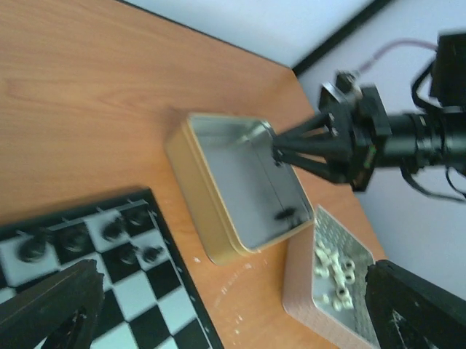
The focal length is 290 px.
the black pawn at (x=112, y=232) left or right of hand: Left
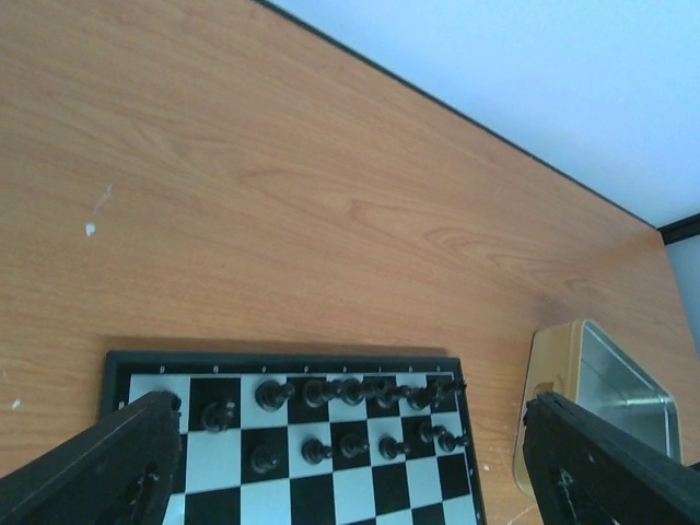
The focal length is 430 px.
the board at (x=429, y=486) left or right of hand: Right
